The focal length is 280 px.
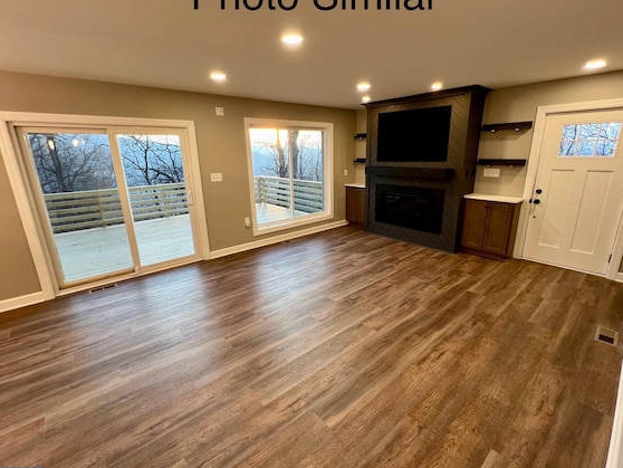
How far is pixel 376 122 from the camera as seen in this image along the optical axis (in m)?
4.90

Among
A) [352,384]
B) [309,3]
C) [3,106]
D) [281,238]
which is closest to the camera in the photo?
[309,3]

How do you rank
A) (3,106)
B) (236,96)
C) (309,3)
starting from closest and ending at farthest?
(309,3) < (3,106) < (236,96)

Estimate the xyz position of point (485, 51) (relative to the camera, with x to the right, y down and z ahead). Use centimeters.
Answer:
(154, -161, 238)

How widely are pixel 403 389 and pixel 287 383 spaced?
80 cm

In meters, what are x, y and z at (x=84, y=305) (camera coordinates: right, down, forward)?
(-2.52, 0.78, 3.11)

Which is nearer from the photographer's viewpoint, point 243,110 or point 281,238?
point 243,110

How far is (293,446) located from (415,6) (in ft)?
8.70

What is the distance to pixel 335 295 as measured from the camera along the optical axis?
10.3ft

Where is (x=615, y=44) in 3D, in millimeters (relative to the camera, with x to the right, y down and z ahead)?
(2477, -1549, 2180)

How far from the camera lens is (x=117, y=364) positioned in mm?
2215

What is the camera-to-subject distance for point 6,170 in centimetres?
283

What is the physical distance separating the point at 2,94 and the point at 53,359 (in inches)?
101

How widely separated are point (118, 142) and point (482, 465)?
4.46 metres

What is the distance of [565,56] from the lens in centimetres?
247

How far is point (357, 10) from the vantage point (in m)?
1.66

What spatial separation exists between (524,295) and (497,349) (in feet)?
3.86

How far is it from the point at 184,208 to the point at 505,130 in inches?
189

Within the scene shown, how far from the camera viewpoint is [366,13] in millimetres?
1706

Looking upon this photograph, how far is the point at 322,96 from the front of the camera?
4294 mm

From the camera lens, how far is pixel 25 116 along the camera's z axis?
2807 millimetres

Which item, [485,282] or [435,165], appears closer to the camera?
[485,282]

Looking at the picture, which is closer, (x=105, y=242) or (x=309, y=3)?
(x=309, y=3)
